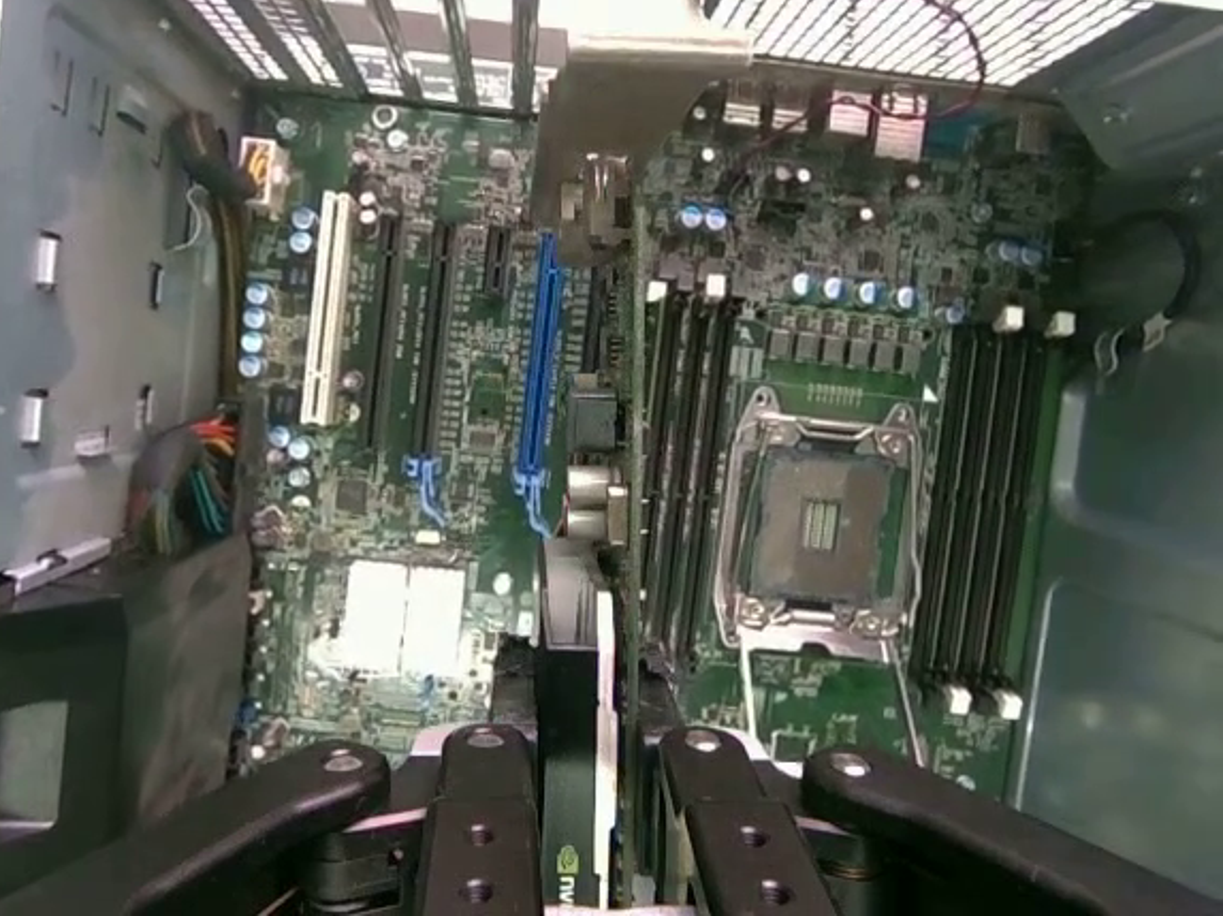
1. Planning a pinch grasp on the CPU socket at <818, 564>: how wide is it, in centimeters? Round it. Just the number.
8
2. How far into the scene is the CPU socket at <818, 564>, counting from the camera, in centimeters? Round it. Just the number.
33
